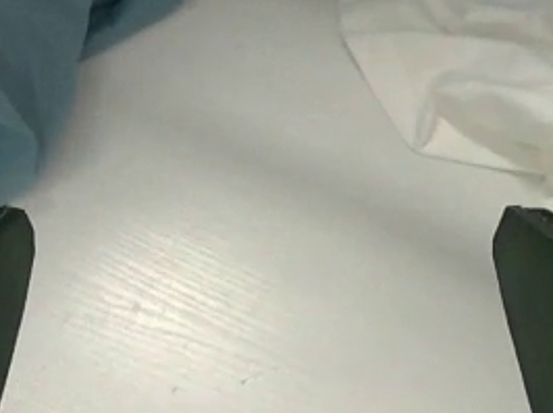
If you stretched a string from the point at x=466, y=65 straight to the point at x=132, y=1, how long would it be (centimeters)? Just the number. -> 21.7
I need to know if the point at x=466, y=65 is closer than 20 centimeters to the camera. -> Nope.
What's the distance from my viewpoint to the point at x=40, y=353 (centimeters)? Just the number. -> 44.5
I wonder if the point at x=132, y=1 is further away from the camera than the point at x=217, y=407. -> Yep.
